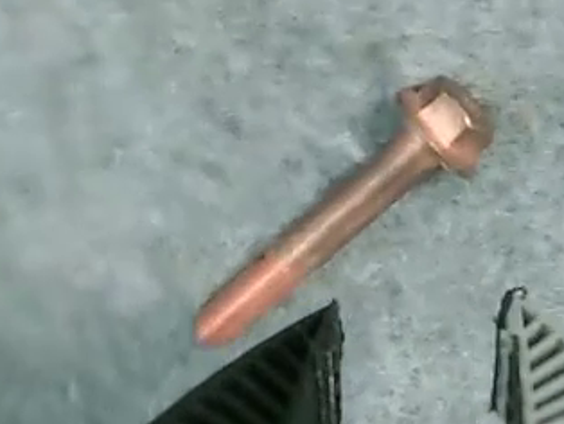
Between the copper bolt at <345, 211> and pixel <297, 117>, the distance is 0.021m.
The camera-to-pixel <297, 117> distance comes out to 0.161m.
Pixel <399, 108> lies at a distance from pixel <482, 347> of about 0.059m.
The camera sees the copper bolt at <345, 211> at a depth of 0.163m.
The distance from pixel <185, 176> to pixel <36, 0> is 0.043m.
